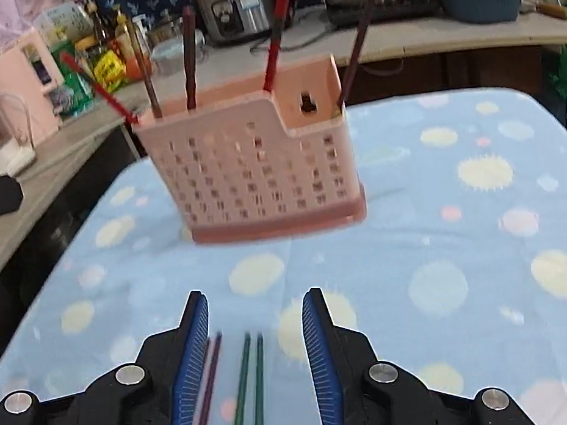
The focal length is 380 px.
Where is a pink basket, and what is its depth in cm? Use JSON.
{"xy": [257, 164], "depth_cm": 32.5}
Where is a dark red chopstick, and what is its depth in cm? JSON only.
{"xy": [342, 101], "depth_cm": 30.3}
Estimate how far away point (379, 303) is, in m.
0.273
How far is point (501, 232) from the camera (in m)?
0.276
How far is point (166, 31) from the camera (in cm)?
110.0
